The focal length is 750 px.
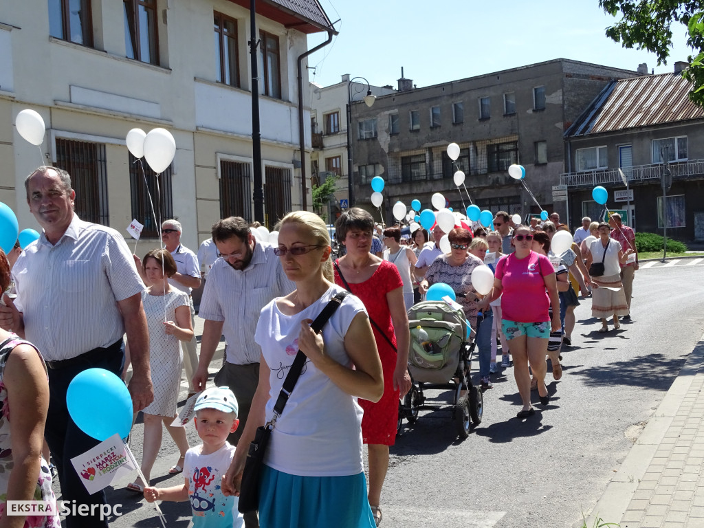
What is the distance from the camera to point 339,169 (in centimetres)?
5841

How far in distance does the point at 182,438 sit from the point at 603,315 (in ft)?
31.5

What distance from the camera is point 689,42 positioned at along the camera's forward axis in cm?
1128

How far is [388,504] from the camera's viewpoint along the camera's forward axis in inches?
206

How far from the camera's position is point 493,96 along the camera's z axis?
50.8m

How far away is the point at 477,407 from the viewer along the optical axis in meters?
7.29

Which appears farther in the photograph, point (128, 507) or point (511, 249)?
point (511, 249)

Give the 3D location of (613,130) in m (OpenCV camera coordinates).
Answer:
(16.24, -8.30, 46.31)

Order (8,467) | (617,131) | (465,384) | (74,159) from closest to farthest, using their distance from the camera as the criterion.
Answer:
1. (8,467)
2. (465,384)
3. (74,159)
4. (617,131)

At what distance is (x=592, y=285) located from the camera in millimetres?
13734

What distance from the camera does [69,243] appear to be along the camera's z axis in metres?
4.02

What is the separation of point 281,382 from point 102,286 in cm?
153

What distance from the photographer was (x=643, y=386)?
876 cm

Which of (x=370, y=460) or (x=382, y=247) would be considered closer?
(x=370, y=460)

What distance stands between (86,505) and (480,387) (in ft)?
19.1

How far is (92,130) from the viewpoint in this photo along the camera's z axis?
566 inches

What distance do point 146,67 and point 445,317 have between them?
1111 centimetres

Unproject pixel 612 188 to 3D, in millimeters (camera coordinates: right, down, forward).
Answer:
(16117, -4705, 46219)

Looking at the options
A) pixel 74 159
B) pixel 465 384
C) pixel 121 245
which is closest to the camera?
pixel 121 245

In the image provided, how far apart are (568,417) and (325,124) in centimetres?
5414

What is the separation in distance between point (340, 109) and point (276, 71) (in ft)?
127

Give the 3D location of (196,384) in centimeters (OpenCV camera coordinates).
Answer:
(-99, 77, 478)
